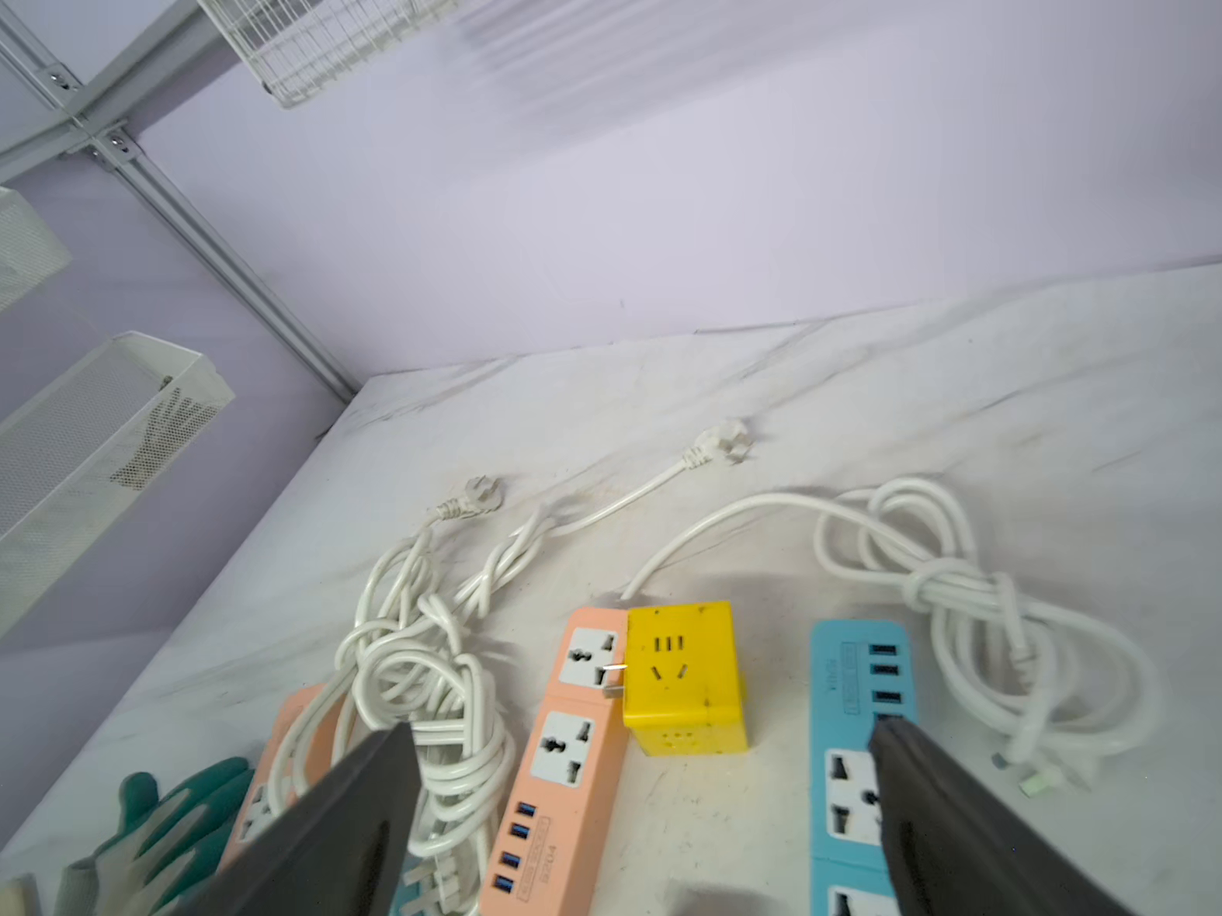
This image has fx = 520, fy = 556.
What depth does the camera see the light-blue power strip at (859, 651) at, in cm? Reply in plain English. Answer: Measured from the camera, the light-blue power strip at (859, 651) is 27.2 cm away.
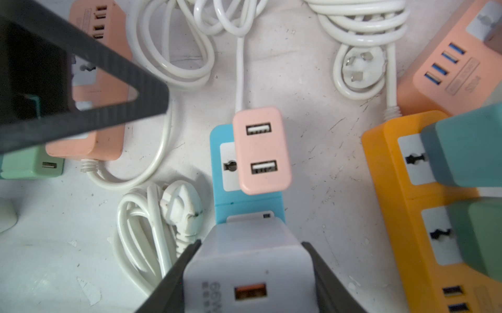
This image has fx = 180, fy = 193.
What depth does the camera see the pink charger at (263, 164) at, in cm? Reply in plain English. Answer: Measured from the camera, the pink charger at (263, 164) is 8.9 cm away.
